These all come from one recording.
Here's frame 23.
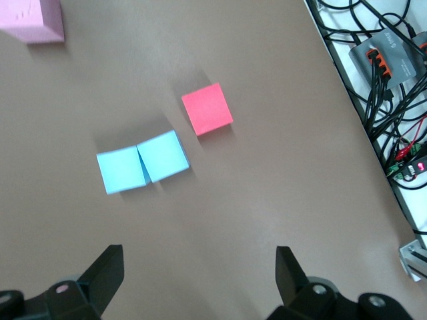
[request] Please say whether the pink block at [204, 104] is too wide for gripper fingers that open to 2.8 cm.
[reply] yep
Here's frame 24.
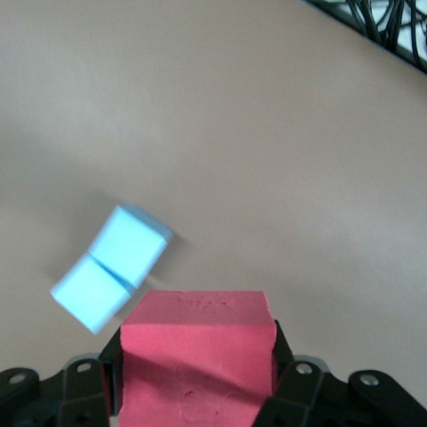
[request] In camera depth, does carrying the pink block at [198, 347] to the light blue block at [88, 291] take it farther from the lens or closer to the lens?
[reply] farther
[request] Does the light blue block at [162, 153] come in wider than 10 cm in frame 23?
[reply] nope
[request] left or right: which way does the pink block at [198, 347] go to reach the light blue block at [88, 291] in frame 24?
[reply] left
